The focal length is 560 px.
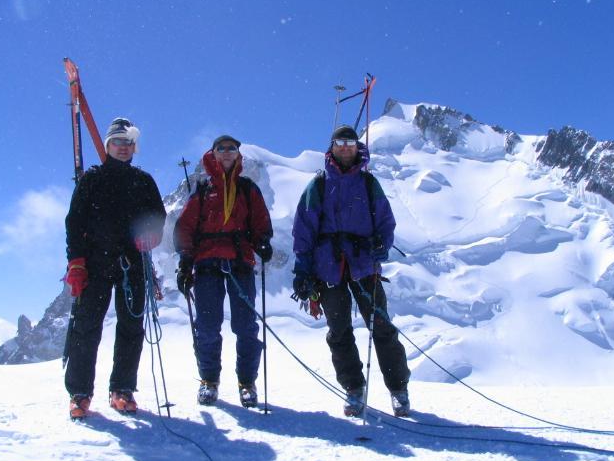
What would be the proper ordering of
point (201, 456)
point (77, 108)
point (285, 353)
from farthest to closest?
1. point (285, 353)
2. point (77, 108)
3. point (201, 456)

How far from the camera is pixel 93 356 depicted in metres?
4.12

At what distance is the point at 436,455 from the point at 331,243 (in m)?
1.92

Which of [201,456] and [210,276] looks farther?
[210,276]

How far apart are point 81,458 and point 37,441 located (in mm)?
409

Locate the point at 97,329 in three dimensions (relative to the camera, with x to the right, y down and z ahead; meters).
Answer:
(-1.57, 0.74, 4.19)

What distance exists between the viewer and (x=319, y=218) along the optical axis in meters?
4.65

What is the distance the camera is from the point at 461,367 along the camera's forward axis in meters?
78.0

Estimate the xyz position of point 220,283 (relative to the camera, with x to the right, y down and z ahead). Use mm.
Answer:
(-725, 444, 4681)

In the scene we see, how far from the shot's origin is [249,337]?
183 inches

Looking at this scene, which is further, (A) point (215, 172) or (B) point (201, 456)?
(A) point (215, 172)

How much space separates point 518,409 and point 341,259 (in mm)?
2010

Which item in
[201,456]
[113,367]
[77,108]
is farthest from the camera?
[77,108]

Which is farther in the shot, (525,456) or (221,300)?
(221,300)

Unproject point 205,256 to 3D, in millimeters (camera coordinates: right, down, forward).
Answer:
(-838, 215, 4612)

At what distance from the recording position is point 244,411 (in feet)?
13.8

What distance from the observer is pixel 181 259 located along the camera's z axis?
185 inches

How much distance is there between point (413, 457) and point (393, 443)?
31cm

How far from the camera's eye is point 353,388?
453cm

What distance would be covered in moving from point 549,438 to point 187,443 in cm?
231

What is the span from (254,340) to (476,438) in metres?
1.93

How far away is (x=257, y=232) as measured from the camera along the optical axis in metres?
4.81

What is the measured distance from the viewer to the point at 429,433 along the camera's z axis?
3768 millimetres
